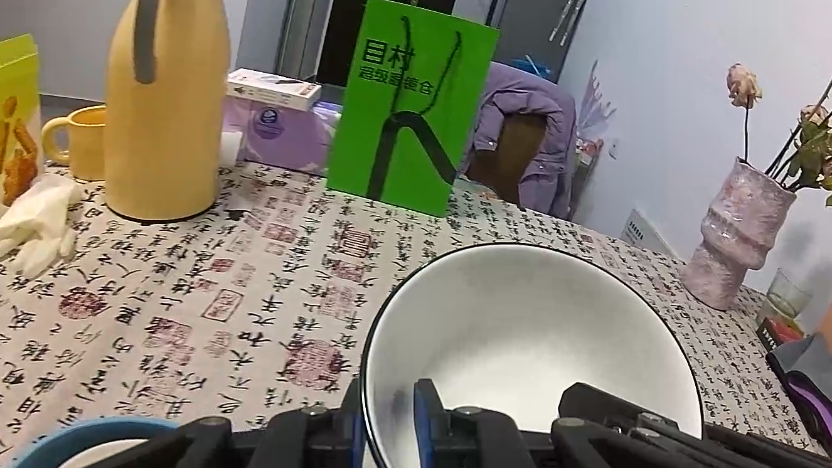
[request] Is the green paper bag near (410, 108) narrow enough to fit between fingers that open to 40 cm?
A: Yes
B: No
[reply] A
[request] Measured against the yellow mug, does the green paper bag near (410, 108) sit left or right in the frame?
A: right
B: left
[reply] A
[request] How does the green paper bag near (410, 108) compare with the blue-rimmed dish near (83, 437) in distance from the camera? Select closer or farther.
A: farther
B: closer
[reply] A
